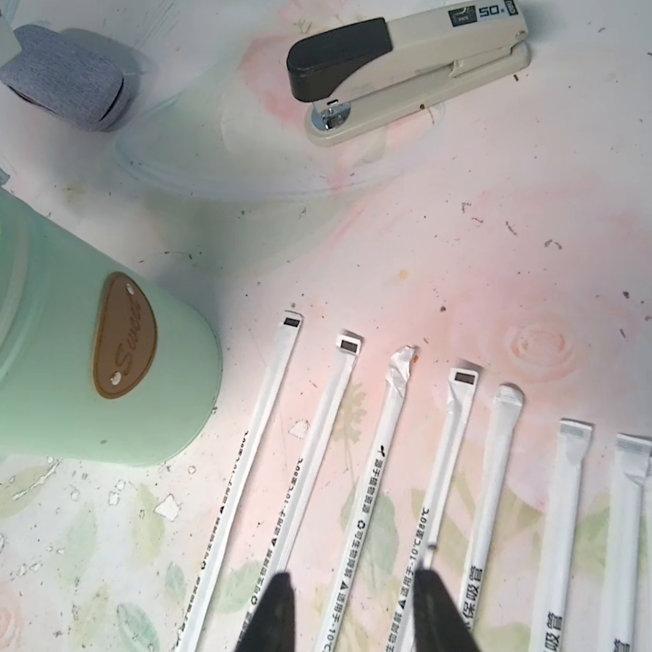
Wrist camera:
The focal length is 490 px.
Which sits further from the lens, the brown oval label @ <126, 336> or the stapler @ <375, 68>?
That's the stapler.
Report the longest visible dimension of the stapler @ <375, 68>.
Estimated 144 mm.
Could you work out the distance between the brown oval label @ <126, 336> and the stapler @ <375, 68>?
Roughly 208 mm.
